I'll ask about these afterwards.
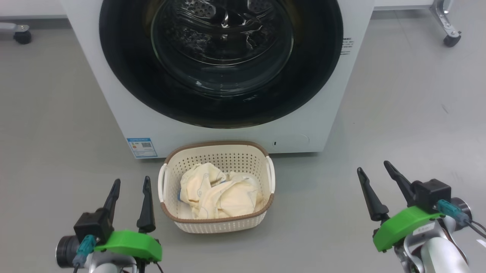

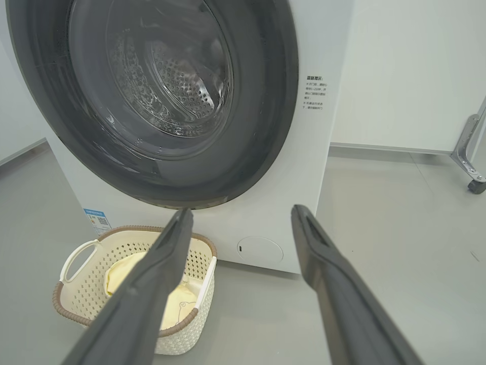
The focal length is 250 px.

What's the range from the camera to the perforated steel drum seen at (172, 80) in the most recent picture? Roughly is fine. About 45cm.
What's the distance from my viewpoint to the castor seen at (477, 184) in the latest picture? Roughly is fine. About 87cm.
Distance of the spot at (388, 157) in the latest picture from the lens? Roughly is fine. About 111cm.
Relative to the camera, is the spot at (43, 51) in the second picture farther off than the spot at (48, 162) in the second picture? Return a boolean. False
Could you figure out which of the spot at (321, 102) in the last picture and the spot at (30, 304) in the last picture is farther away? The spot at (30, 304) in the last picture.
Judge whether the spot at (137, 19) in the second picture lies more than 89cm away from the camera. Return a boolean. False
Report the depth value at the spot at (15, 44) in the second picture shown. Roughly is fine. About 39cm.
